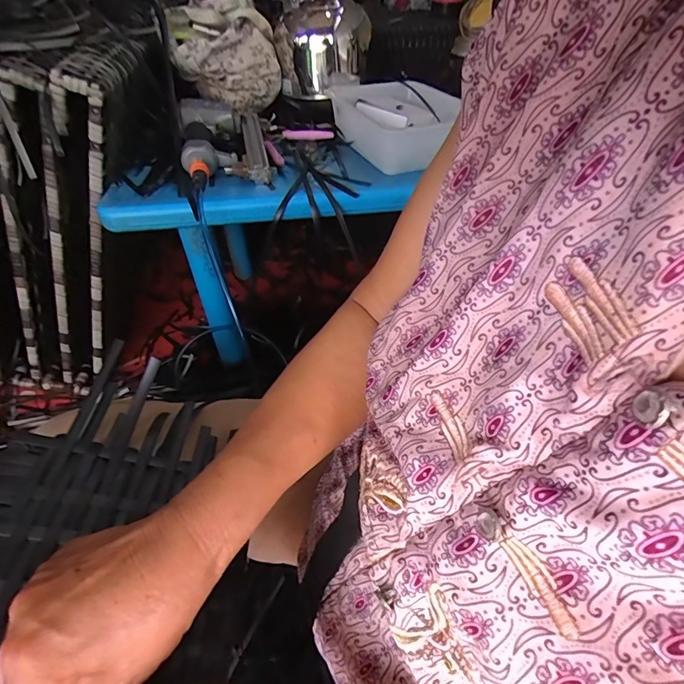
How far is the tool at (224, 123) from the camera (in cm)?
69.7
